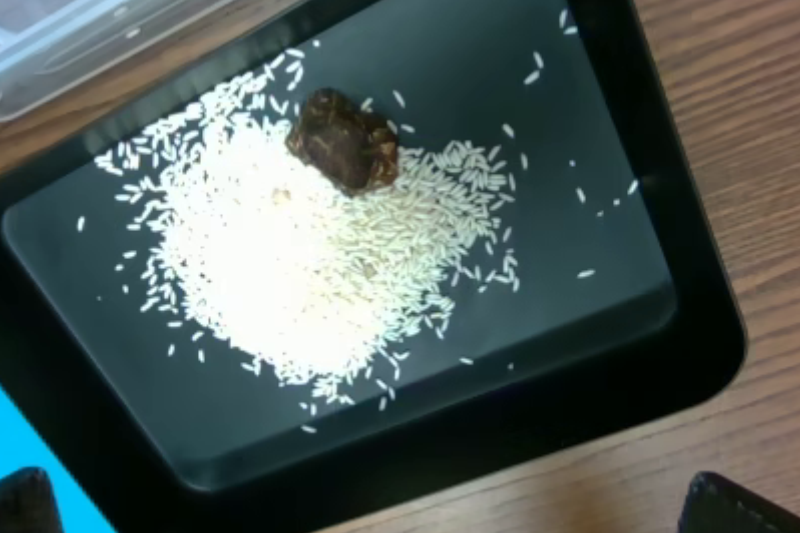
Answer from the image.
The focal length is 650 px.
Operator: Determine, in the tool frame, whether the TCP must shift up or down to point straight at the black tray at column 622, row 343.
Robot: Down.
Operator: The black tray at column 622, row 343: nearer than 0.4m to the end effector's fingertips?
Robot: Yes.
